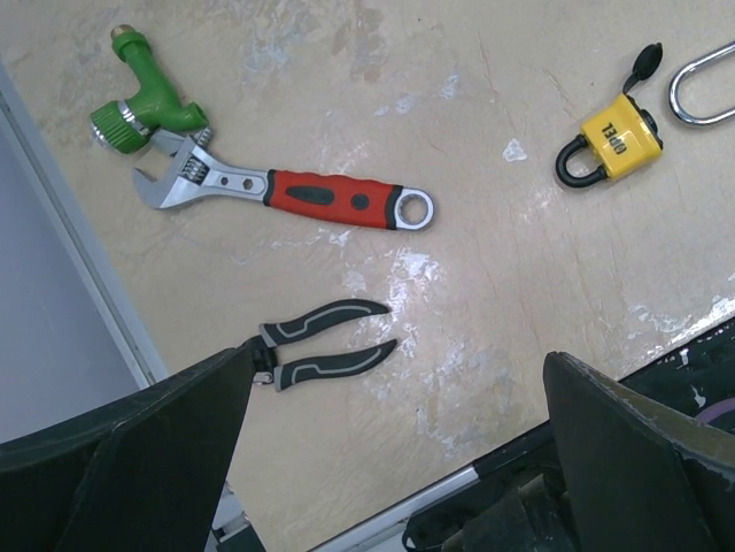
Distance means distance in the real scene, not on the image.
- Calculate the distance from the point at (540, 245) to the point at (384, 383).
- 0.157 m.
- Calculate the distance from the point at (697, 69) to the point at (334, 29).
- 0.269 m.
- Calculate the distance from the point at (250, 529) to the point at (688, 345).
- 0.373 m.
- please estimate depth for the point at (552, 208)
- 0.344 m.
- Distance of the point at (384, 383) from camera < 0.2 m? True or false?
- False.
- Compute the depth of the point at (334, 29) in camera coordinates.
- 0.393 m.
